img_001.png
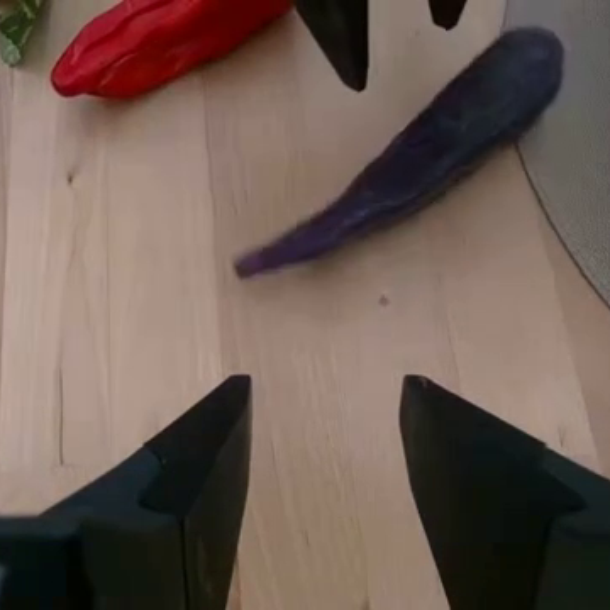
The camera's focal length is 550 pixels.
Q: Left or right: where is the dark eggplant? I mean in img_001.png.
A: right
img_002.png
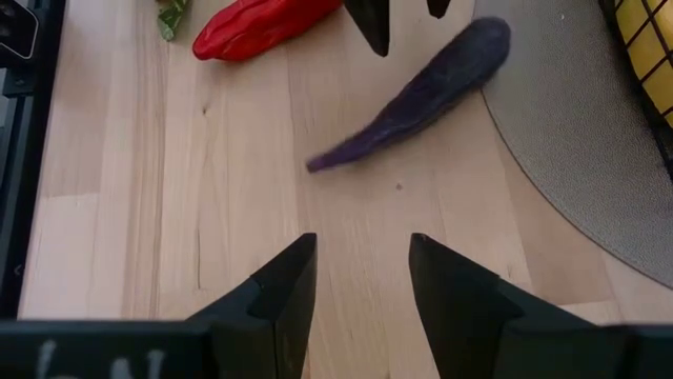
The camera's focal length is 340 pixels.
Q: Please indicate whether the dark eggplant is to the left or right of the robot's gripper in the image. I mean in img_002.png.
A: right
